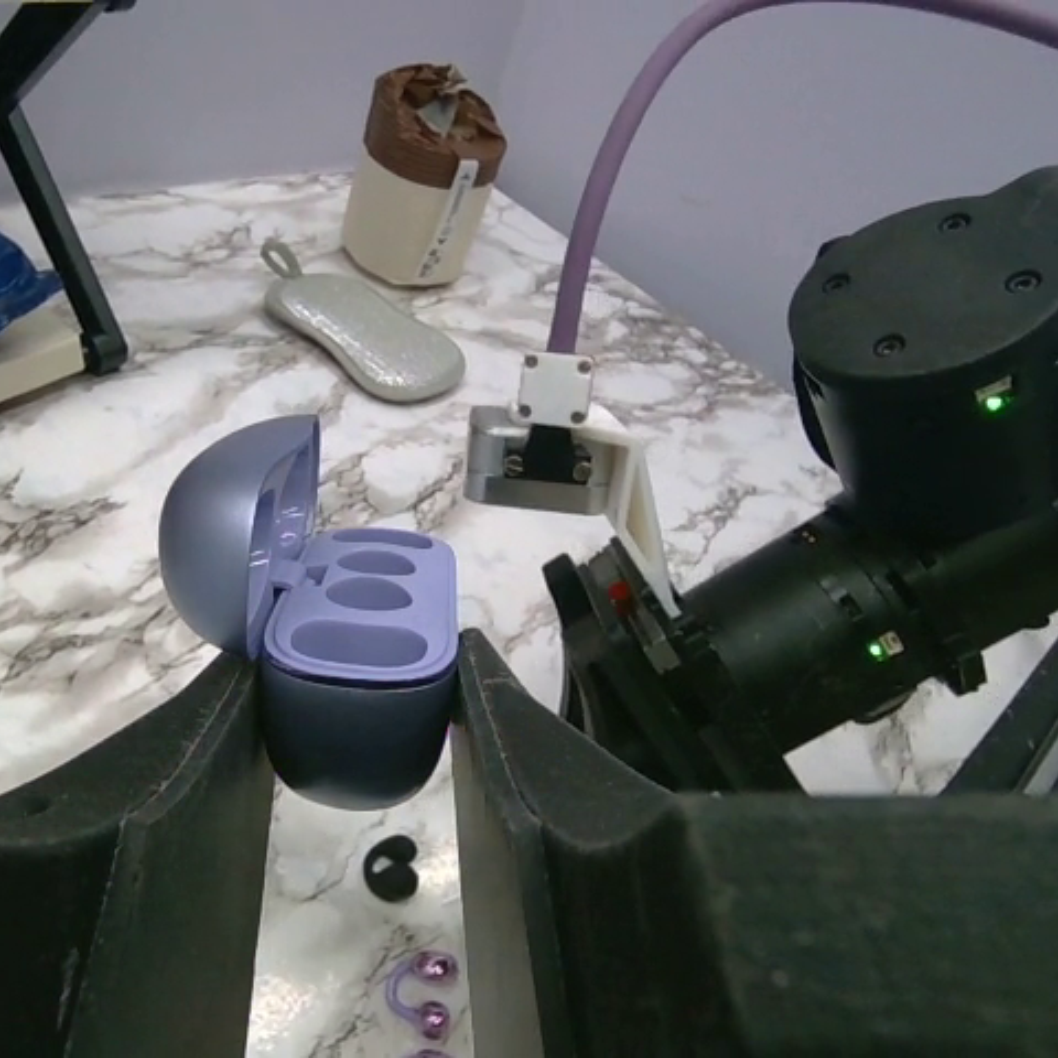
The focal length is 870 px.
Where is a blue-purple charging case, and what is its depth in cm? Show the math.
Position in the image: (344, 618)
Edges: (225, 436), (431, 770)
Span in the image = sqrt((431 - 225)^2 + (770 - 436)^2) = 392 px
Actual span ≈ 5.5 cm
Distance from the camera = focal length * actual span / span in the image = 870 * 5.5 / 392 = 12.2 cm
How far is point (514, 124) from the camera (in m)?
0.920
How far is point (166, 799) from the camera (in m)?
0.079
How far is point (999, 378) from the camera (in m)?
0.177
